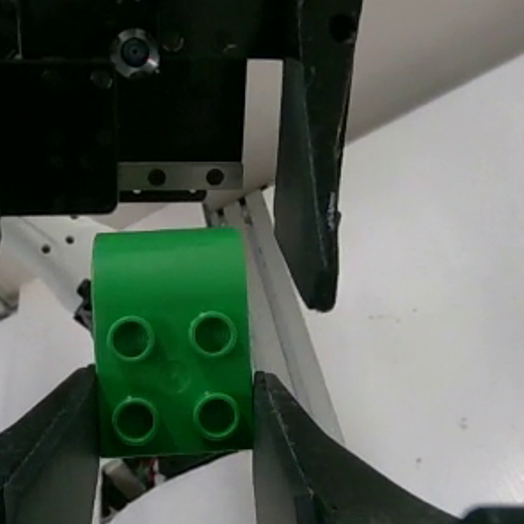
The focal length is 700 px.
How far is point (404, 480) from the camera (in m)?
0.47
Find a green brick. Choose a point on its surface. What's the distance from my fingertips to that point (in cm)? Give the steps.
Where the fingertips would meet: pixel (176, 388), depth ≈ 14.9 cm
Green brick: pixel (171, 286), depth ≈ 14.2 cm
Forward = object depth − fingertip depth = 14.2 − 14.9 = -0.7 cm
Right of the fingertips ≈ -0.1 cm
Down from the fingertips ≈ -2.1 cm
Total distance = √(forward² + right² + down²) = √((-0.7)² + (-0.1)² + (-2.1)²) = 2.2 cm
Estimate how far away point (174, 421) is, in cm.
14.2
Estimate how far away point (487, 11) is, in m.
0.75
